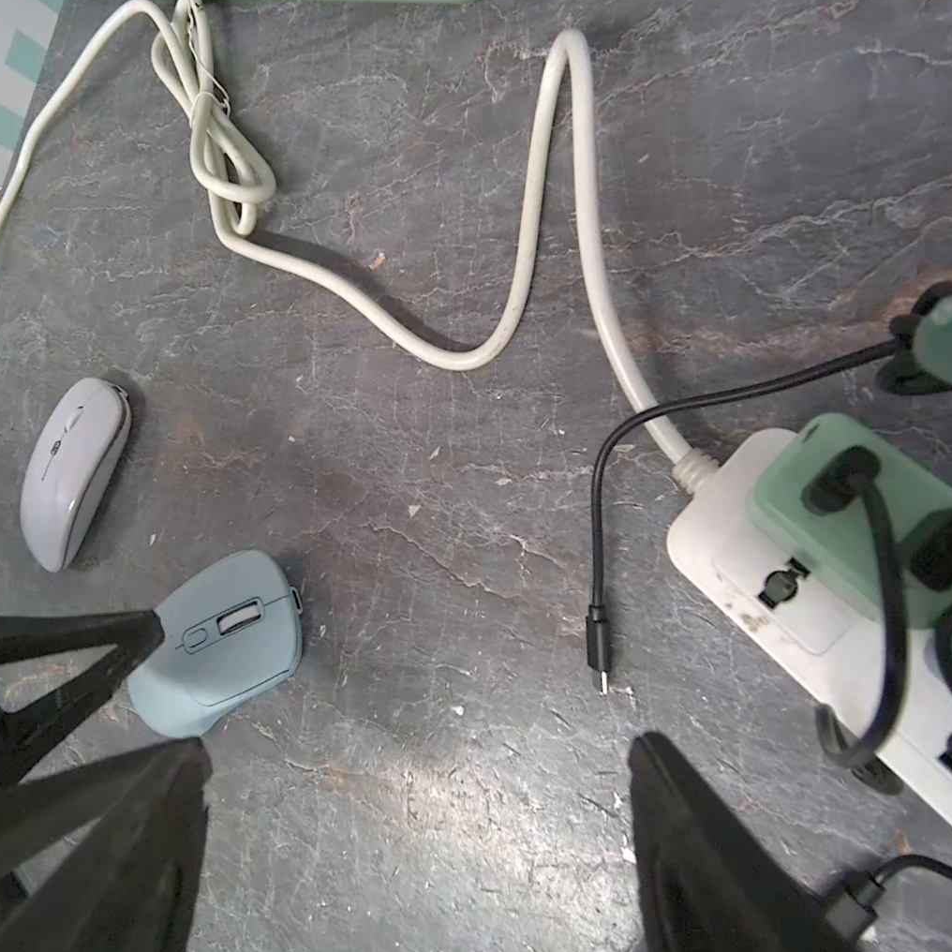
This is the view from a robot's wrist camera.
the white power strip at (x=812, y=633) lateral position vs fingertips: right 4.3 in
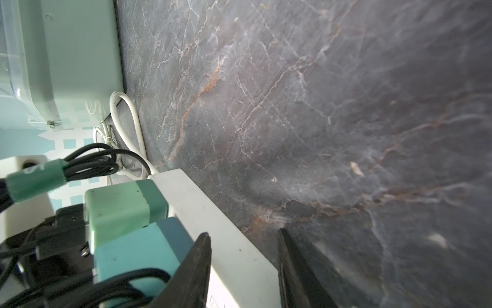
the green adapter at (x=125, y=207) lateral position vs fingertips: left 3.5 in
